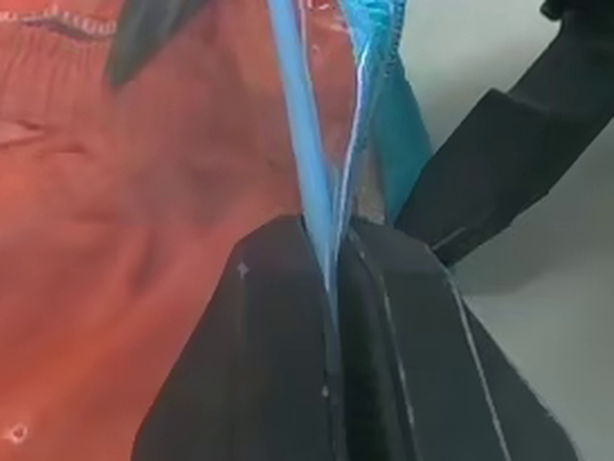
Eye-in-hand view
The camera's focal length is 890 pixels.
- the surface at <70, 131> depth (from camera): 16.4 centimetres
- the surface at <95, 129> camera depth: 16.3 centimetres
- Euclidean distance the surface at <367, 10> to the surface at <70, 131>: 8.1 centimetres
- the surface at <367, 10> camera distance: 10.2 centimetres
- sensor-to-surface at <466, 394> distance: 6.7 centimetres
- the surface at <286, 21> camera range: 10.5 centimetres
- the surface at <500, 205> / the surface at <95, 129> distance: 7.7 centimetres
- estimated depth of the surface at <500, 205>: 16.8 centimetres
